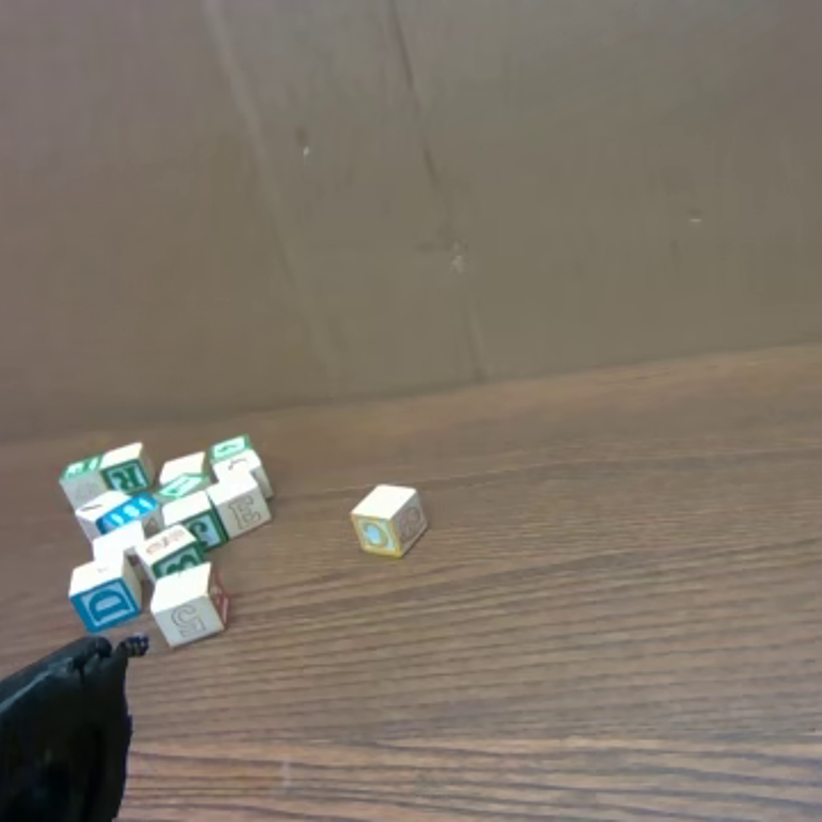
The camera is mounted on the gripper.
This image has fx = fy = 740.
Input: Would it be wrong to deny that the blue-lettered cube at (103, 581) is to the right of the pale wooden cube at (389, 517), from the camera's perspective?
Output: no
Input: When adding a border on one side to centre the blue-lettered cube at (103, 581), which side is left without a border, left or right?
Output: right
